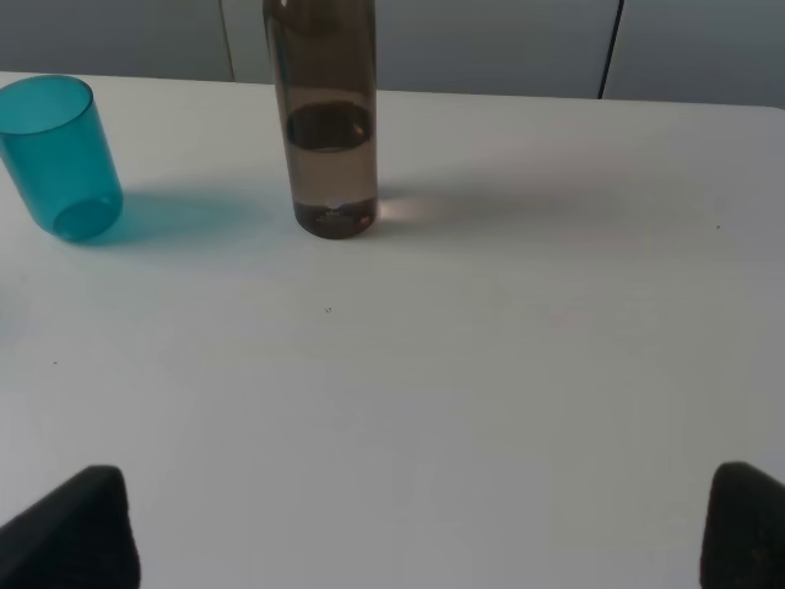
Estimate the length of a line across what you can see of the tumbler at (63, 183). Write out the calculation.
True size ≈ 11.2 cm
Endpoints: (32, 78), (81, 241)
Apparent size = √((81 − 32)² + (241 − 78)²) = 170 px
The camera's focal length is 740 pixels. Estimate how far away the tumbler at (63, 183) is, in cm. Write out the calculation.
Distance = focal length × true size / apparent size = 740 × 11.2 / 170 = 48.8 cm
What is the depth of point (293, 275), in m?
0.509
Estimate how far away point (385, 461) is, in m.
0.409
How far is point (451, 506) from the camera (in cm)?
39.1
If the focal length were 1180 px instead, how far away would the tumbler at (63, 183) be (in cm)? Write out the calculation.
Distance = focal length × true size / apparent size = 1180 × 11.2 / 170 = 77.7 cm
